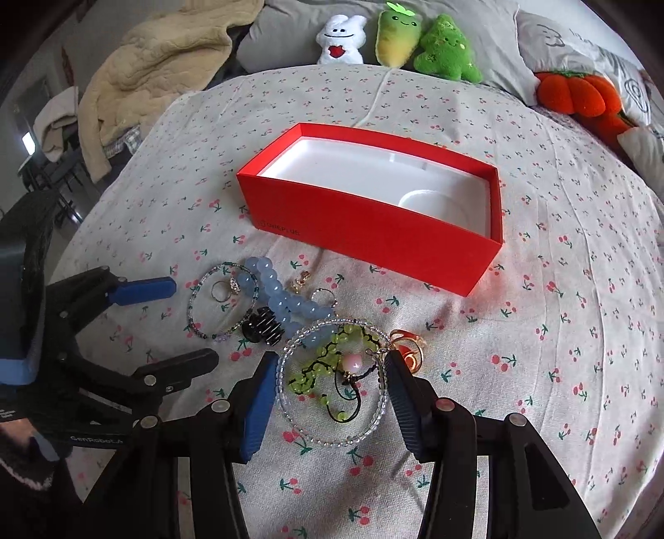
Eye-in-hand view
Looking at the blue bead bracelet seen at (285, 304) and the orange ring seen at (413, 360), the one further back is the blue bead bracelet.
